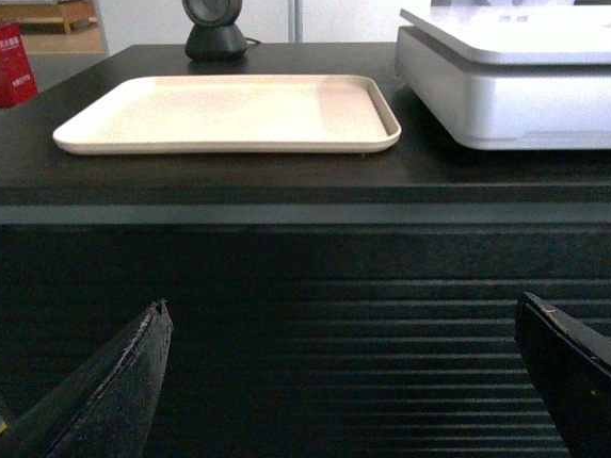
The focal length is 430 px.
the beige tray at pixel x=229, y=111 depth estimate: 46.8 centimeters
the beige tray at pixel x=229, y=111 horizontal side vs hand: left
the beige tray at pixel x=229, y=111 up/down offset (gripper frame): down: 7.4 centimeters
